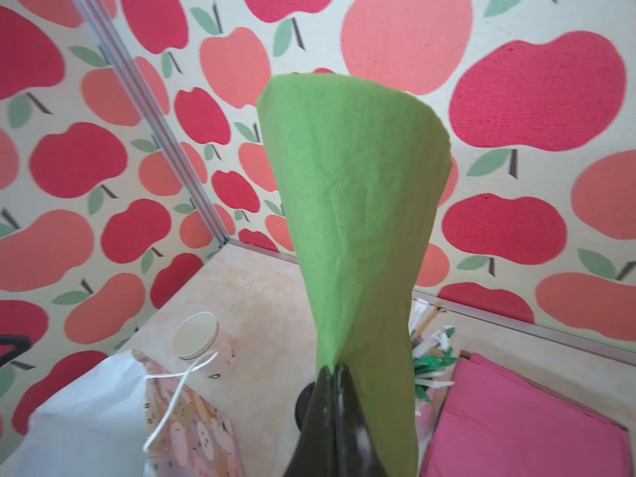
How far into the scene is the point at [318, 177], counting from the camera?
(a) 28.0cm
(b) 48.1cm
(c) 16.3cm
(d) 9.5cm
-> d
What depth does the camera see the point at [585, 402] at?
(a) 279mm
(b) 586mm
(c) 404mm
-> c
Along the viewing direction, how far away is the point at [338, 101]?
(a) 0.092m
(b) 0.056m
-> a
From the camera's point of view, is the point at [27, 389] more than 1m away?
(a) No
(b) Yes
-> a
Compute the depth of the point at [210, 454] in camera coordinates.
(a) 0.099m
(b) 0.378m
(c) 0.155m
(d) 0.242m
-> b
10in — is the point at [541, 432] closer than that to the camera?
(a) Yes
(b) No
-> b
